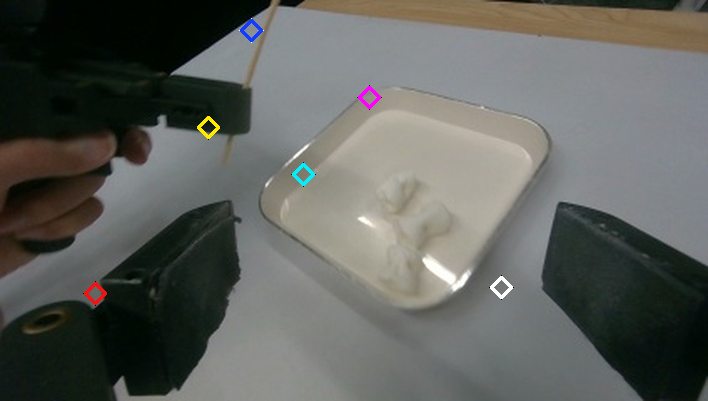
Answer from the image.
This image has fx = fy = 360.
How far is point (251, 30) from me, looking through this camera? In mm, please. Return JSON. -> {"estimate_mm": 498}
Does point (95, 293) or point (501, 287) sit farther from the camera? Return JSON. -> {"estimate": "point (95, 293)"}
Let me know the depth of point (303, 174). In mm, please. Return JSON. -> {"estimate_mm": 268}
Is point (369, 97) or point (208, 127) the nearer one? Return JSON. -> {"estimate": "point (208, 127)"}
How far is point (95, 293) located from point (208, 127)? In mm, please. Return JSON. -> {"estimate_mm": 172}
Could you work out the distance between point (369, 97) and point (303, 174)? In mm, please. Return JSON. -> {"estimate_mm": 84}
